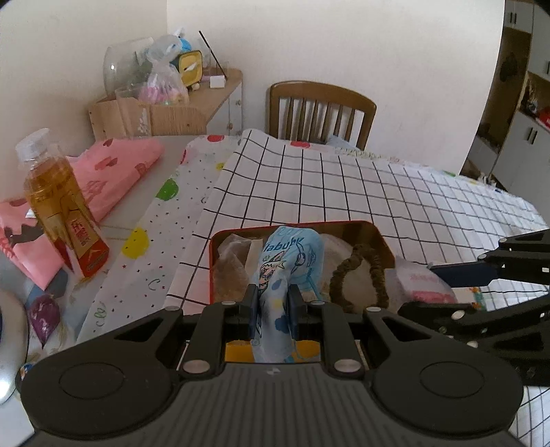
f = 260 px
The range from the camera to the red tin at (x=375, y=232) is 11 inches.
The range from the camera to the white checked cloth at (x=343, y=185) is 17 inches.
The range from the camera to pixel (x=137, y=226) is 13 inches.
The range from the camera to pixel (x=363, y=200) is 16 inches.
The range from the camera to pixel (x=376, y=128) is 44 inches.
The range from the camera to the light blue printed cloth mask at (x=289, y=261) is 6 inches.
